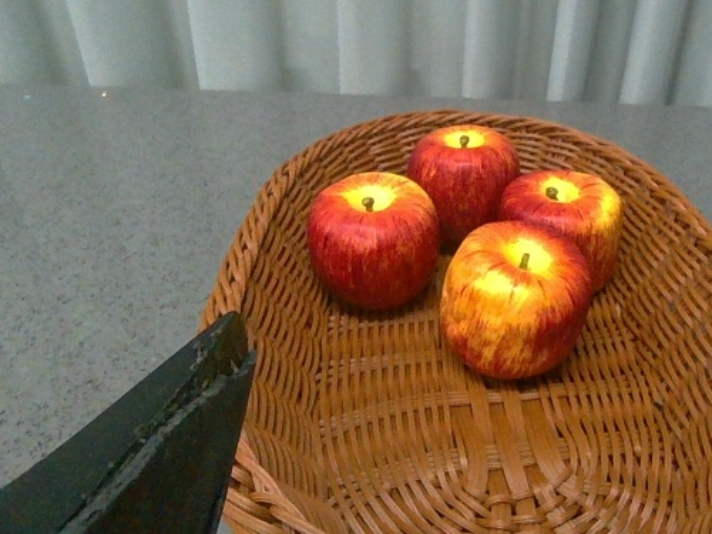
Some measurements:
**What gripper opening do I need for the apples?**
Around 2.6 inches

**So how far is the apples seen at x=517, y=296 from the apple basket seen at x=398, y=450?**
Around 3.2 inches

